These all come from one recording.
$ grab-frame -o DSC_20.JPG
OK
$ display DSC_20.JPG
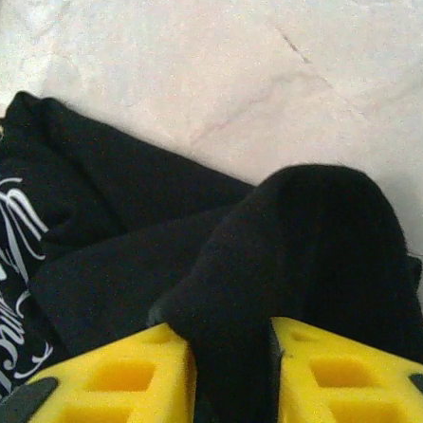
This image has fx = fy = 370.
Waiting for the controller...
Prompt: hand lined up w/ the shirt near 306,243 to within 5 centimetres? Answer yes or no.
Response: yes

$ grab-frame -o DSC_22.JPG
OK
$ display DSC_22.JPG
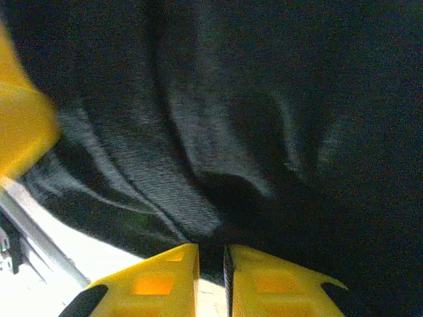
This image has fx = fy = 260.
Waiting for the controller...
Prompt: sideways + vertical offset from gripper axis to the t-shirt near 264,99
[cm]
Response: 1.5 right; 5.5 up

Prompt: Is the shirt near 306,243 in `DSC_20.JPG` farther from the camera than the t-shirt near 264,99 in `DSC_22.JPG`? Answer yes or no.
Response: yes

